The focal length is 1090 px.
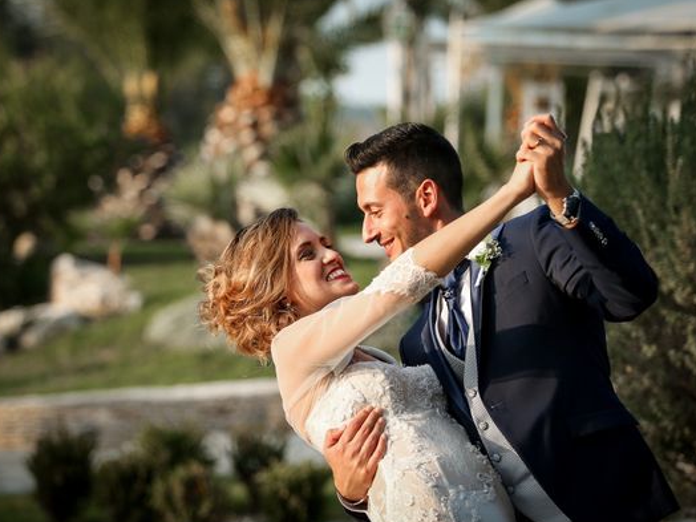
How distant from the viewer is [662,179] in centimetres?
418

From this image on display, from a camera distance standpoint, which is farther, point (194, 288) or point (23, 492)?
point (194, 288)

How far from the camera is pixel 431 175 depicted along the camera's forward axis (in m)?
2.89

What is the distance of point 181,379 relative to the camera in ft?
44.1

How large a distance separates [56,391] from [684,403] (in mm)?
10625

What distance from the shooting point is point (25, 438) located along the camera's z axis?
12352mm

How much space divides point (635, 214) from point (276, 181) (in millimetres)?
11086

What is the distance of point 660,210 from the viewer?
4072mm

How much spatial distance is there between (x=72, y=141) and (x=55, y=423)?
7629 mm

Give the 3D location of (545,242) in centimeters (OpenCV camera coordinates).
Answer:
(46, -4, 256)

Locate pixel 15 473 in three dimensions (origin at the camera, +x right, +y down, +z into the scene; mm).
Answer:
(-3468, 2216, 11256)

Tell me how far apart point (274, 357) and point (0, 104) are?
55.2 ft

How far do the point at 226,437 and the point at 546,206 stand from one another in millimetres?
9634

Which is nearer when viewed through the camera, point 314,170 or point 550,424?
point 550,424

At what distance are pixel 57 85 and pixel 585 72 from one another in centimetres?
1041

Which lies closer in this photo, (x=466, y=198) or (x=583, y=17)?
(x=466, y=198)

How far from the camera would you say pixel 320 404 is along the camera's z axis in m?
2.76

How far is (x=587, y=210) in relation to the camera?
247 centimetres

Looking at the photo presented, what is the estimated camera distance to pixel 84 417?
12.1 meters

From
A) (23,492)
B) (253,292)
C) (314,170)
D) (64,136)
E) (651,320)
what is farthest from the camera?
(64,136)

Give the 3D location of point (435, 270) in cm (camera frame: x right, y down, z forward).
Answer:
(20, 2, 245)

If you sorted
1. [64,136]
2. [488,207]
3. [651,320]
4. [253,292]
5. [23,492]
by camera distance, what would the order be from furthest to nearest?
[64,136] → [23,492] → [651,320] → [253,292] → [488,207]

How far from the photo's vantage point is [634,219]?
4.22 metres
